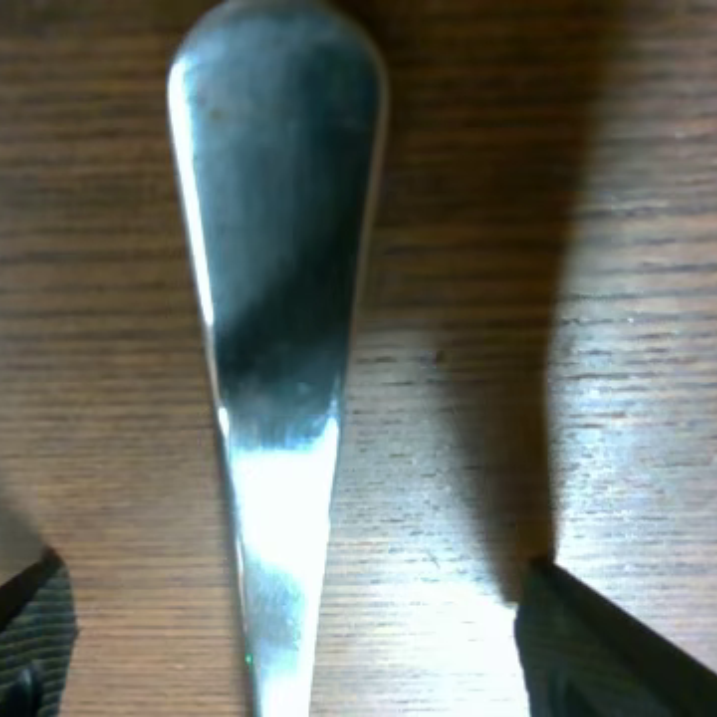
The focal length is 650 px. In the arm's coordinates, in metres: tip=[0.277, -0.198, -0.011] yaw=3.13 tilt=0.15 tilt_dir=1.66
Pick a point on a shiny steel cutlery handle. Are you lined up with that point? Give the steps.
Shiny steel cutlery handle: at (275, 299)
Spot straight below the gripper: (285, 593)
Gap right in the image ≈ -0.002 m
Gap up in the image ≈ 0.051 m
Image right, in the arm's axes = (cos(yaw), sin(yaw)) = (cos(3.13), sin(3.13)) = (-1.000, 0.012)
Image up, in the arm's axes = (-sin(yaw), cos(yaw)) = (-0.012, -1.000)
Move = gap right × image right + gap up × image up = -0.002 × (-1.000, 0.012) + 0.051 × (-0.012, -1.000) = (0.001, -0.051) m
Target = tip + move = (0.277, -0.198) + (0.001, -0.051) = (0.278, -0.249) m
Length of the move = √(0.001² + (-0.051)²) = 0.051 m
Lined up (within 0.02 m)? 0.051 ≥ 0.02, so no
